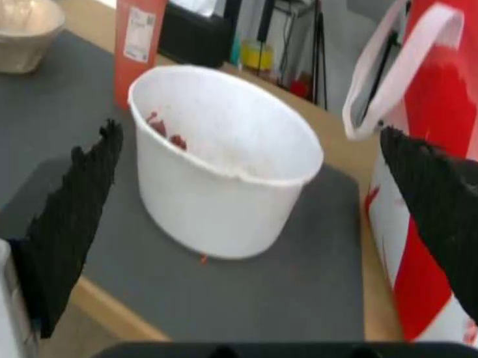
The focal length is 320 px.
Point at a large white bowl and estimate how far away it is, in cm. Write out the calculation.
Location: (224, 196)
Edges: (131, 110), (291, 209)
Size in pixels = √((291 - 131)² + (209 - 110)²) = 188 px
Physical size ≈ 18.6 cm
Depth = focal length × physical size / size in pixels = 320 × 18.6 / 188 = 31.7 cm
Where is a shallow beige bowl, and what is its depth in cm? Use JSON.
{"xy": [13, 38], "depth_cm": 44.2}
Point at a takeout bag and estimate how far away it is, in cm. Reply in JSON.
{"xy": [460, 87], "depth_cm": 25.6}
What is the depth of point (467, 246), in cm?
8.5
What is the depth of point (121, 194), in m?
0.376
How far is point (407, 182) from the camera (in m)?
0.109
